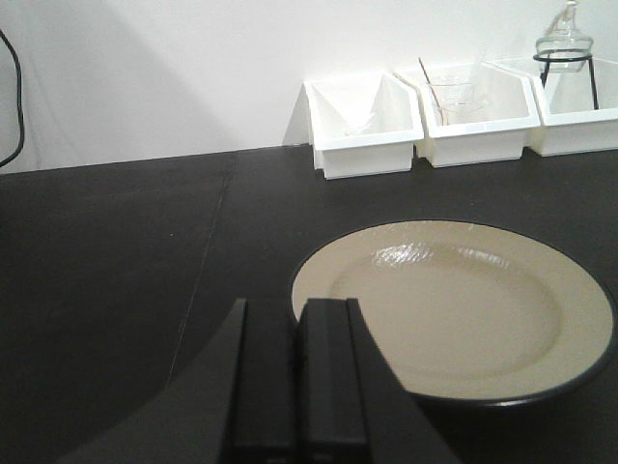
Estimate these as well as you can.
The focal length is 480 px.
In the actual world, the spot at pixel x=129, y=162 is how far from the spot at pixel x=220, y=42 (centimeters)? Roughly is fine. They're about 28 centimeters apart.
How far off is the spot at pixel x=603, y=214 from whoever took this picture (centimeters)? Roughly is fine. Depth: 54 centimeters.
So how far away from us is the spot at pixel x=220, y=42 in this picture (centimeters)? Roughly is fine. The depth is 83 centimeters.
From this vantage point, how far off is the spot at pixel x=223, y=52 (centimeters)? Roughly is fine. Its depth is about 84 centimeters.
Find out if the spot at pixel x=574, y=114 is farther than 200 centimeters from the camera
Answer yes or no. No
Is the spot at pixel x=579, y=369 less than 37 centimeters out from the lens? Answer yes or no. Yes
